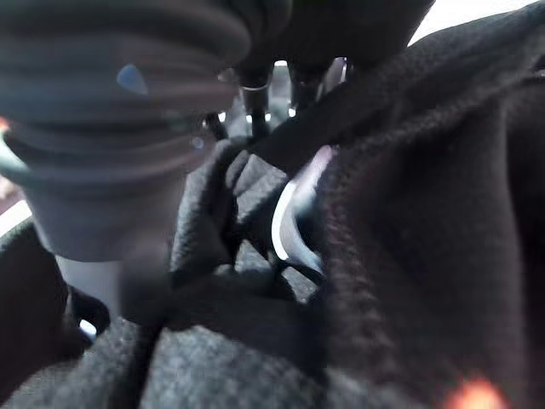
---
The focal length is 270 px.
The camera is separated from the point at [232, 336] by 51 millimetres.
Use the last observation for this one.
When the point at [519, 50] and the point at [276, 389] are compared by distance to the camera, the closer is the point at [276, 389].
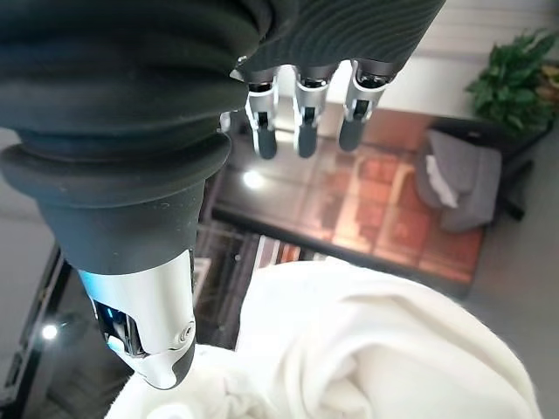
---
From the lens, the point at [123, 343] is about 73 millimetres away.
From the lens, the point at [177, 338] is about 80 millimetres away.
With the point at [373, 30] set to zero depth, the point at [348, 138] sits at 115 millimetres.
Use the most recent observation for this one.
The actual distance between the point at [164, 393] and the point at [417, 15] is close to 176 millimetres.
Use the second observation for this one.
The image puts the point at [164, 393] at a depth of 137 millimetres.
